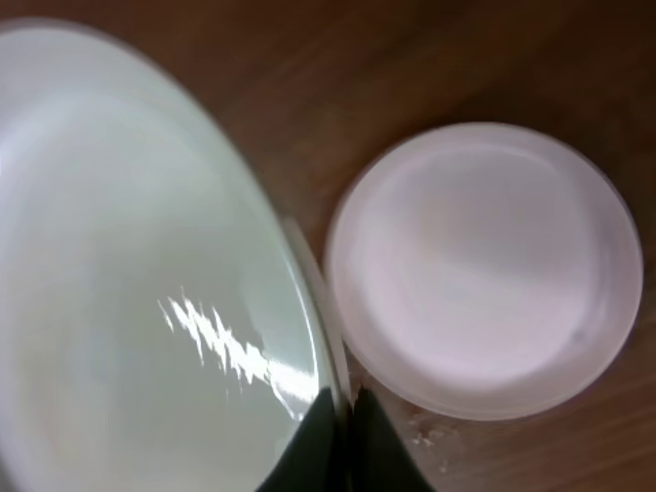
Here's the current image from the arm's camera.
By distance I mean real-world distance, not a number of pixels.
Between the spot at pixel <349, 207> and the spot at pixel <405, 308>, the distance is 8.3 centimetres.
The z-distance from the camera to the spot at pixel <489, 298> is 29.4 centimetres.
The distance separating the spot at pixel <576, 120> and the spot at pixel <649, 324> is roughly 13.3 centimetres.
